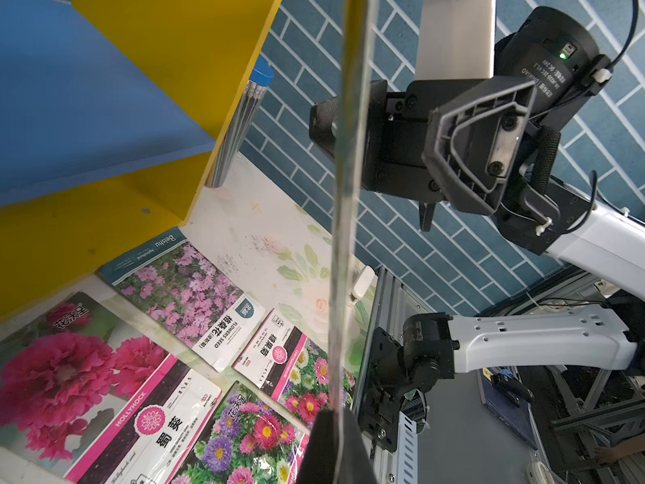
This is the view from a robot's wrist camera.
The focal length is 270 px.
What depth does the camera see the spot at pixel [45, 264] at?
278 mm

Which of the spot at pixel [593, 243] and the spot at pixel [291, 268] is at the front, depth-wise?
the spot at pixel [593, 243]

Seen from the camera, which is farther off, the spot at pixel [275, 401] or the spot at pixel [355, 430]?
the spot at pixel [275, 401]

